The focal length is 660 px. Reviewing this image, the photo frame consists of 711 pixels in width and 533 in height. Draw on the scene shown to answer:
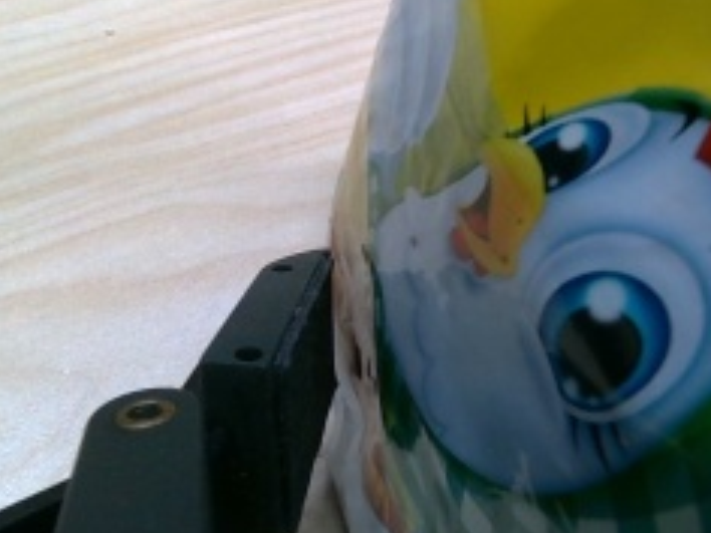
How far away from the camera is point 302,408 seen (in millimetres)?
85

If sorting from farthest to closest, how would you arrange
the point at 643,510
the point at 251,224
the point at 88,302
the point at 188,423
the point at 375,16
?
1. the point at 375,16
2. the point at 251,224
3. the point at 88,302
4. the point at 188,423
5. the point at 643,510

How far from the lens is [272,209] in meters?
0.156

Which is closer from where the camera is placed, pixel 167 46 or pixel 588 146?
pixel 588 146

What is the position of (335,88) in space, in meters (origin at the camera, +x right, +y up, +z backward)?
(-0.005, 0.050, -0.190)

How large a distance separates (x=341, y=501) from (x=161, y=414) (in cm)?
4.2

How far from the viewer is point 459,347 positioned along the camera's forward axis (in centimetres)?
6.8

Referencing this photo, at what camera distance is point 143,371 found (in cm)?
12.5

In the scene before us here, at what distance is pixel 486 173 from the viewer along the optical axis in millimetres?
65

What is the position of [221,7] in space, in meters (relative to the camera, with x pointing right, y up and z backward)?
(-0.039, 0.076, -0.203)

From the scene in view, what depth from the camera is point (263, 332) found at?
0.085 metres

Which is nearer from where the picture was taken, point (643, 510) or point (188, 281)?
point (643, 510)

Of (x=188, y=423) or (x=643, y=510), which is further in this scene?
(x=188, y=423)

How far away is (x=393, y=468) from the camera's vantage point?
84 mm

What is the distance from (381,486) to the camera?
0.089 meters

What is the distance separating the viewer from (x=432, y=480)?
0.244ft

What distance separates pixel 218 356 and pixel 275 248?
70 mm

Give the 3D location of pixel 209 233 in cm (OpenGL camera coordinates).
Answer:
(-3.1, 0.7, -14.9)

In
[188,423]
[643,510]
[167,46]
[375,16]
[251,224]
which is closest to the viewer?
[643,510]

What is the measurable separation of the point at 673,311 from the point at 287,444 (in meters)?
0.049

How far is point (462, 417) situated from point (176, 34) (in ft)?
0.516

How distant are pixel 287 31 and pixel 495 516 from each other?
17.0 centimetres

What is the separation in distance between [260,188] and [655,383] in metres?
0.123
